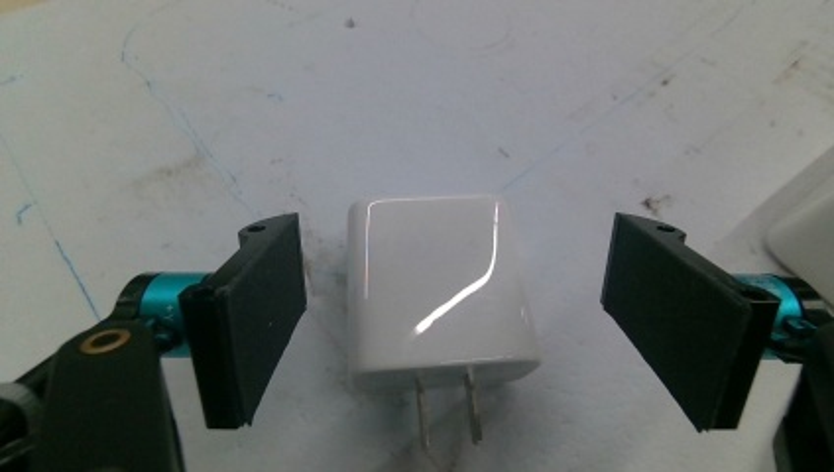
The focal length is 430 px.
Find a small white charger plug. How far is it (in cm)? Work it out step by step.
Position in the image: (443, 290)
Edge pixels: (349, 318), (528, 318)
Size in pixels = 528 - 349 = 179 px
Actual size ≈ 4.5 cm
Depth = focal length * actual size / size in pixels = 430 * 4.5 / 179 = 10.8 cm
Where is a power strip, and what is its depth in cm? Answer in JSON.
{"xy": [801, 225], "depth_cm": 14.0}
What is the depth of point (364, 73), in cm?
18.7
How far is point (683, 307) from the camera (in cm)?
7.7
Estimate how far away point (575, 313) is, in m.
0.137
